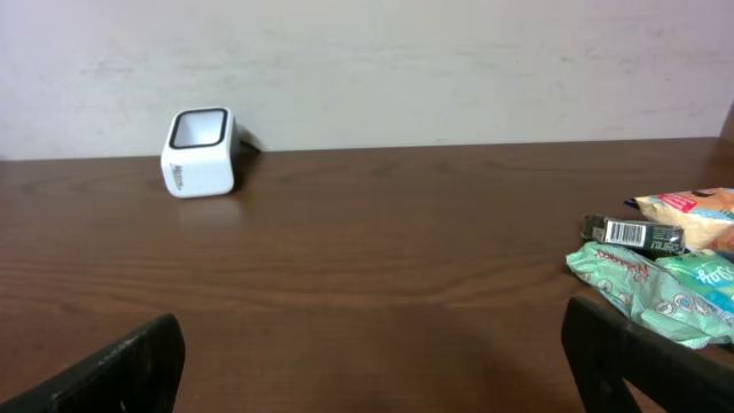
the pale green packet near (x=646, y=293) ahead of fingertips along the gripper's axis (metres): 0.159
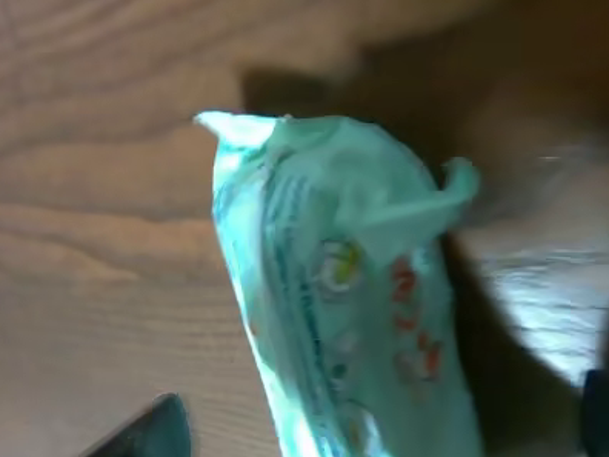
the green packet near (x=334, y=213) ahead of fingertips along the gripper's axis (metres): 0.013
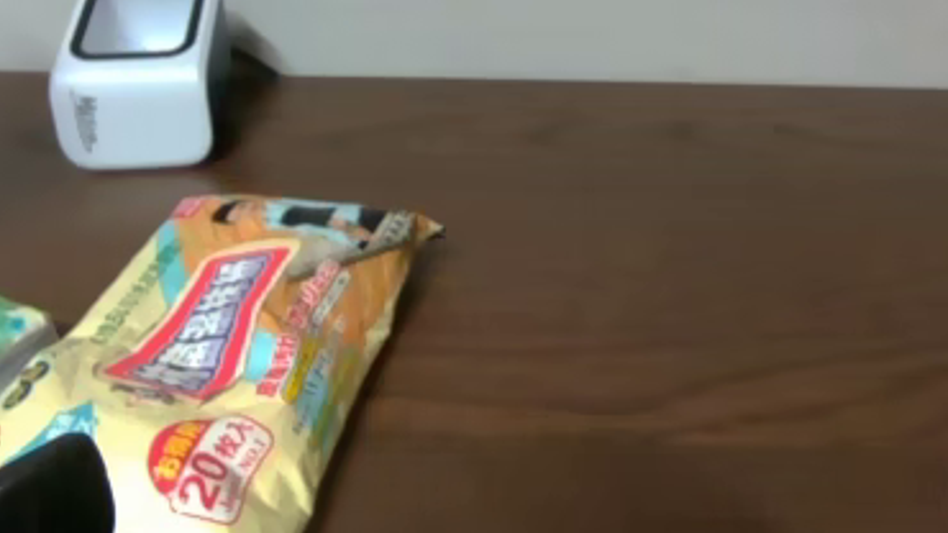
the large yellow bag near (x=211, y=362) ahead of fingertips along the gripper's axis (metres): 0.174
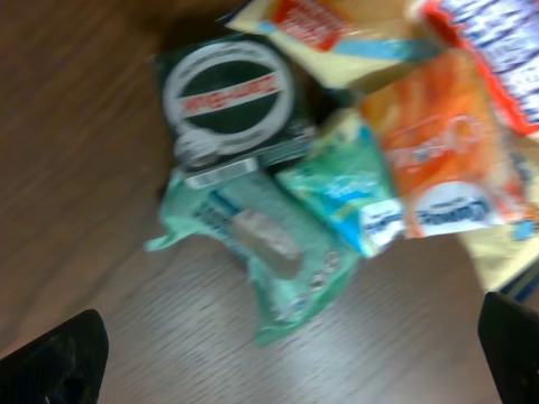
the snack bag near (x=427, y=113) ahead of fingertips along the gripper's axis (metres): 0.086
